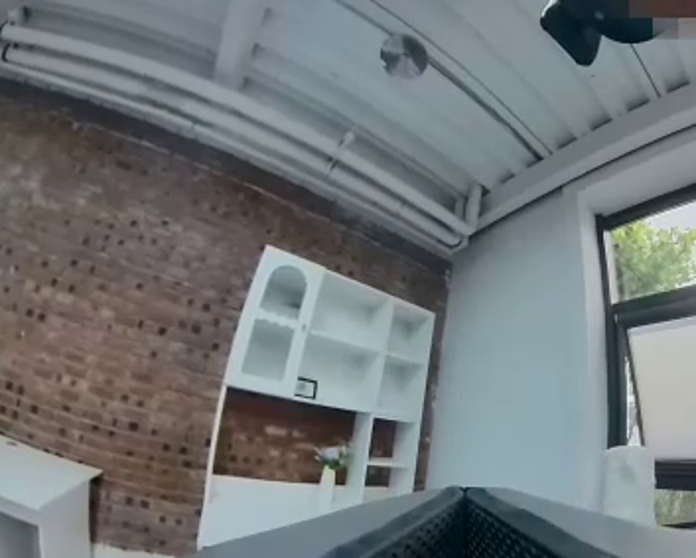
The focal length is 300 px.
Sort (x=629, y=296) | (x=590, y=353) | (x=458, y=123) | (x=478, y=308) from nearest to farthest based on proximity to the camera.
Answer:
(x=590, y=353)
(x=629, y=296)
(x=458, y=123)
(x=478, y=308)

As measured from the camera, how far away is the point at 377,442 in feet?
5.328

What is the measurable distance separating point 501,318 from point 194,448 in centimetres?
185.1

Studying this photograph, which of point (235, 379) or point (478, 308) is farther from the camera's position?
point (478, 308)

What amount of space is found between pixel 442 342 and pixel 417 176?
1267 millimetres

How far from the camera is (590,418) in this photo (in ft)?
2.865

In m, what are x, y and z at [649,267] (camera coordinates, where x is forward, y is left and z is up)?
(1.099, -1.614, 0.155)

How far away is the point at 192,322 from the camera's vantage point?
1570 mm

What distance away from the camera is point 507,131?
5.306 feet

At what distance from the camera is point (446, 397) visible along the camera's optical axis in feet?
6.077

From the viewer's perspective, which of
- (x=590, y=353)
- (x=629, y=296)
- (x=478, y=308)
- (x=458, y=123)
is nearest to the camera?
(x=590, y=353)

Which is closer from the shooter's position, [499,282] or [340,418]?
[340,418]

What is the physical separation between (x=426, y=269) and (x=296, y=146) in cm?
123.9

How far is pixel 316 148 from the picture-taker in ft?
5.954

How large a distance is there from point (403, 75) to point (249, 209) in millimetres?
1136

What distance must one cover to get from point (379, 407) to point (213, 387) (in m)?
0.908

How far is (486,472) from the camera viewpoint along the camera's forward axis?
130.5 cm

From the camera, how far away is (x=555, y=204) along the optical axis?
1599mm

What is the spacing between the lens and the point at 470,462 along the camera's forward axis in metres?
1.439

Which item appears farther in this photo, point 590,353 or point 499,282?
point 499,282

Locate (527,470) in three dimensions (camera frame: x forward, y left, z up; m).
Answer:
(1.080, -0.831, -0.949)

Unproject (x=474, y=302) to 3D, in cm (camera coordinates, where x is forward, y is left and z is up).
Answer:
(196.2, -87.1, -15.0)

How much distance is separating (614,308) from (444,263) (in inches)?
54.99
